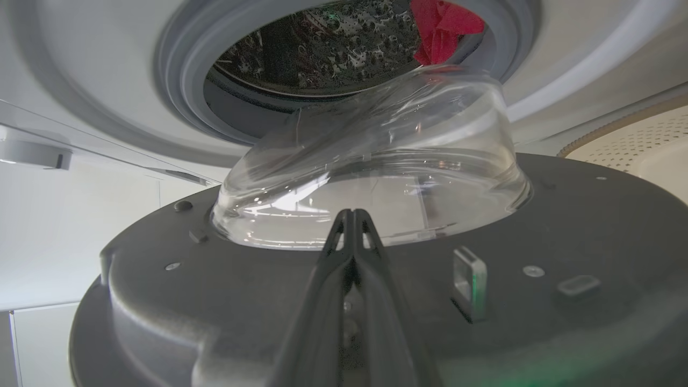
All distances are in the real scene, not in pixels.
Input: how far away is the point at 89,25 from the point at 271,90
Output: Roughly 207 millimetres
Input: For this photo, is the point at 271,90 or the point at 132,17 closer to the camera?
Output: The point at 132,17
Input: is the point at 89,25 closer than 100 millimetres to the camera
True or false?
Output: False
Input: Guess how far the point at 163,29 is from the lens.
Output: Roughly 142 millimetres
Input: The point at 218,152 is how far from the camera?
Output: Roughly 332 millimetres
Input: Is the gap between the camera and the point at 253,94 smaller than 600 millimetres? True or false?
Output: True
Input: Give the depth of the point at 238,70 relative to the camera.
Output: Roughly 299 millimetres
